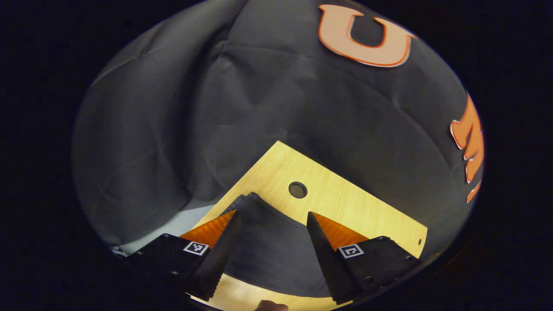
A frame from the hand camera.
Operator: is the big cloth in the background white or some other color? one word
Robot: Black
Operator: What is the distance between the camera and point (x=261, y=226) in cm? Number only.
Robot: 29.1
Operator: Estimate the camera's range to point (x=227, y=176). (Unit: cm) Number only.
Robot: 75.3
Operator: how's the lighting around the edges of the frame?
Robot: Very dark, almost black
Operator: Point (x=218, y=153) or the spot @ (x=268, y=233), which one's closer?
Robot: spot @ (x=268, y=233)
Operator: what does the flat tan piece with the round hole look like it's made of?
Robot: It looks like light-coloured wood with a visible grain.
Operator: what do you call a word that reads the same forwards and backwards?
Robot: It's called a palindrome.
